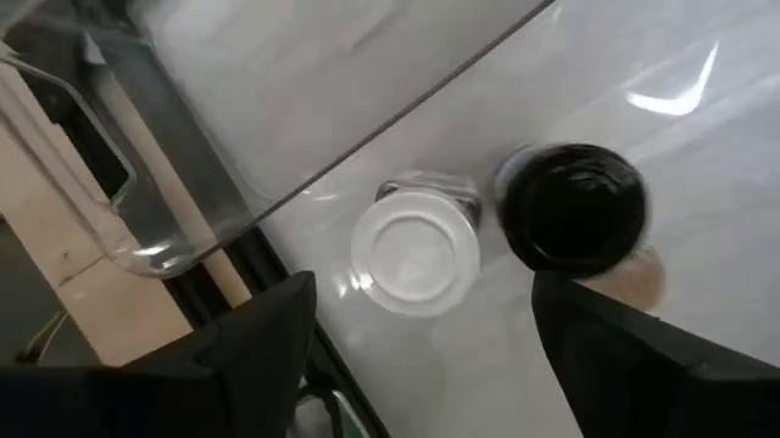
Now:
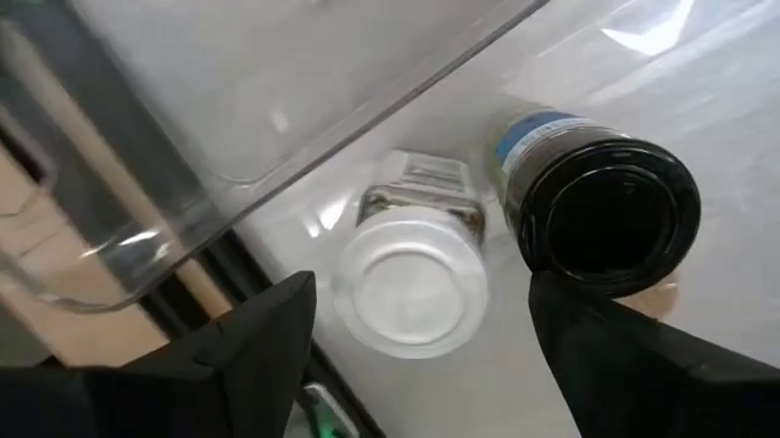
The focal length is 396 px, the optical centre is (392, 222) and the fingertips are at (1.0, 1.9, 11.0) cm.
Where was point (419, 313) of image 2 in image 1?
[421, 272]
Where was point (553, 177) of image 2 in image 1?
[530, 172]
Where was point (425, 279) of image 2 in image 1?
[426, 242]
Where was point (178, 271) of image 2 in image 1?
[206, 263]
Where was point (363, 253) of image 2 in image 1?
[375, 222]
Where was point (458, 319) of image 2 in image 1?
[453, 276]
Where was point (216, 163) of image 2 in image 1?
[255, 178]
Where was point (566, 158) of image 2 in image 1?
[540, 160]
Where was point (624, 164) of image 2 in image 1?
[588, 162]
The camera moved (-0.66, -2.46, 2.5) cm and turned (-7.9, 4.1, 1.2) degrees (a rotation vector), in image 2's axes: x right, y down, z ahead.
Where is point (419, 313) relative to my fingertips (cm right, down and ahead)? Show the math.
In image 1: (421, 272)
Lens distortion: small
With the camera's turn undone = (421, 272) rotated by (7.9, -4.1, -1.2) degrees = (393, 217)
Shift in y = 217 - 313 = -96 px
Pixels from centre = 217 - 222 = -5 px
Depth = (focal length * move down - pixels from centre * move ahead) / shift = (396 * (-2.46) - (-5) * 2.5) / (-96) = (-974.16 - (-12.5)) / (-96) = -961.66 / (-96) = 10.0 cm
Right of the camera = (x - centre x) * depth / focal length = (419 - 392) * 10.0 / 396 = 0.7 cm
Down from the camera = (y - centre y) * depth / focal length = (313 - 222) * 10.0 / 396 = 2.3 cm
From the fingertips = (right, down, depth) - fingertips = (0.7, 2.3, 10.0) - (1.0, 1.9, 11.0) = (-0.3, 0.4, -1.0) cm
Between the fingers? yes
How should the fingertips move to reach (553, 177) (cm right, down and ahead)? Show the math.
In image 1: (530, 172)
Lens distortion: small
With the camera's turn undone = (530, 172) rotated by (7.9, -4.1, -1.2) degrees = (501, 114)
Shift in y = 114 - 177 = -63 px
Pixels from centre = 114 - 222 = -108 px
Depth = (focal length * move down - pixels from centre * move ahead) / shift = (396 * (-2.46) - (-108) * 2.5) / (-63) = (-974.16 - (-270)) / (-63) = -704.16 / (-63) = 11.2 cm
Right of the camera = (x - centre x) * depth / focal length = (553 - 392) * 11.2 / 396 = 4.6 cm
Down from the camera = (y - centre y) * depth / focal length = (177 - 222) * 11.2 / 396 = -1.3 cm
From the fingertips = (right, down, depth) - fingertips = (4.6, -1.3, 11.2) - (1.0, 1.9, 11.0) = (3.6, -3.2, 0.2) cm
Between the fingers? no
